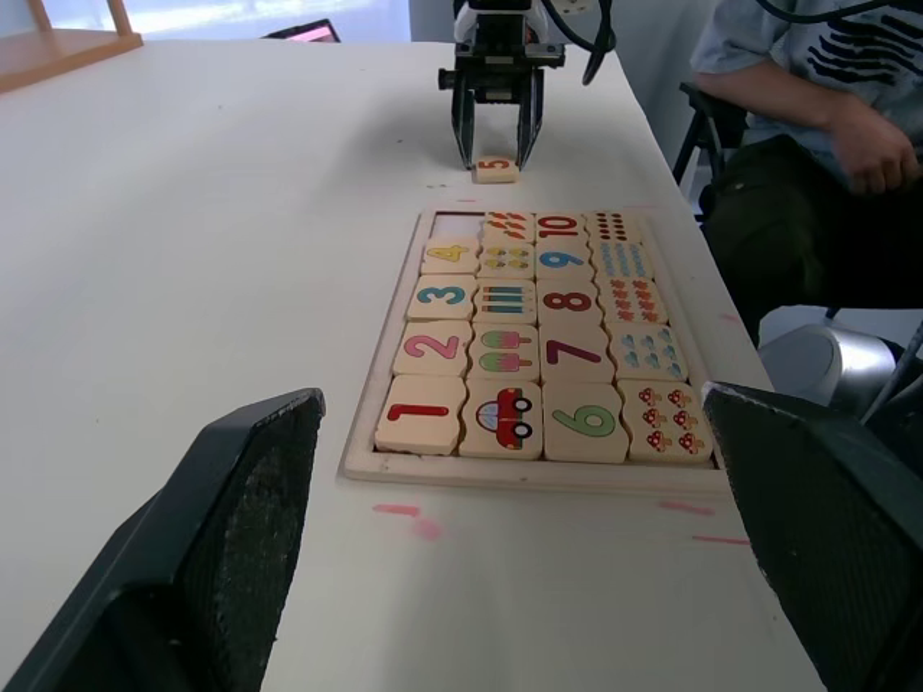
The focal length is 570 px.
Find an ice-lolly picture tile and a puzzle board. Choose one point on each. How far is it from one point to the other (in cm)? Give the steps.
Ice-lolly picture tile: pixel (501, 414), depth ≈ 20.2 cm
Puzzle board: pixel (537, 364), depth ≈ 22.3 cm
Offset in the image plane ≈ 2.3 cm
Depth offset = 22.3 - 20.2 = 2.1 cm
Total distance = √(offset in the image plane² + depth offset²) = √(2.3² + 2.1²) = 3.1 cm
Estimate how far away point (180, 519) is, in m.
0.06
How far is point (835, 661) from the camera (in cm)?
6.9
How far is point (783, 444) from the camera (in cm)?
7.9
